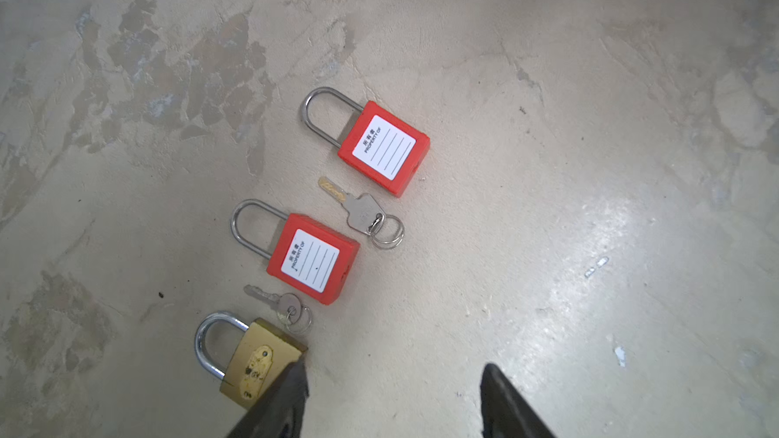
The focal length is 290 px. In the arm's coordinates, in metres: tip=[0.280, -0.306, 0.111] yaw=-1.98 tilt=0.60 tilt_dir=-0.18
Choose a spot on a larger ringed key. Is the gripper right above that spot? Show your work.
Larger ringed key: at (360, 208)
Spot straight below the gripper: (413, 316)
Gap right in the picture ≈ -0.034 m
Gap up in the picture ≈ 0.066 m
Picture right, in the arm's axes = (cos(yaw), sin(yaw)) = (cos(-1.98), sin(-1.98)) = (-0.398, -0.917)
Picture up, in the arm's axes = (-sin(yaw), cos(yaw)) = (0.917, -0.398)
Move = gap right × picture right + gap up × picture up = -0.034 × (-0.398, -0.917) + 0.066 × (0.917, -0.398) = (0.074, 0.005) m
Goal = tip + move = (0.280, -0.306) + (0.074, 0.005) = (0.354, -0.301) m
Length of the move = √(0.074² + 0.005²) = 0.074 m
Lined up (within 0.02 m)? 0.074 ≥ 0.02, so no
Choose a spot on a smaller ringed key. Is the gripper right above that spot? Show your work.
Smaller ringed key: at (282, 300)
Spot straight below the gripper: (413, 316)
Gap right in the picture ≈ -0.089 m
Gap up in the picture ≈ 0.008 m
Picture right, in the arm's axes = (cos(yaw), sin(yaw)) = (cos(-1.98), sin(-1.98)) = (-0.398, -0.917)
Picture up, in the arm's axes = (-sin(yaw), cos(yaw)) = (0.917, -0.398)
Move = gap right × picture right + gap up × picture up = -0.089 × (-0.398, -0.917) + 0.008 × (0.917, -0.398) = (0.043, 0.078) m
Goal = tip + move = (0.280, -0.306) + (0.043, 0.078) = (0.323, -0.228) m
Length of the move = √(0.043² + 0.078²) = 0.089 m
Lined up (within 0.02 m)? 0.089 ≥ 0.02, so no
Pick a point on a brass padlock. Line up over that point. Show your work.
Brass padlock: at (251, 363)
Spot straight below the gripper: (413, 316)
Gap right in the picture ≈ -0.099 m
Gap up in the picture ≈ -0.026 m
Picture right, in the arm's axes = (cos(yaw), sin(yaw)) = (cos(-1.98), sin(-1.98)) = (-0.398, -0.917)
Picture up, in the arm's axes = (-sin(yaw), cos(yaw)) = (0.917, -0.398)
Move = gap right × picture right + gap up × picture up = -0.099 × (-0.398, -0.917) + (-0.026) × (0.917, -0.398) = (0.016, 0.101) m
Goal = tip + move = (0.280, -0.306) + (0.016, 0.101) = (0.296, -0.205) m
Length of the move = √(0.016² + 0.101²) = 0.102 m
Lined up to begin with (within 0.02 m)? 0.102 ≥ 0.02, so no
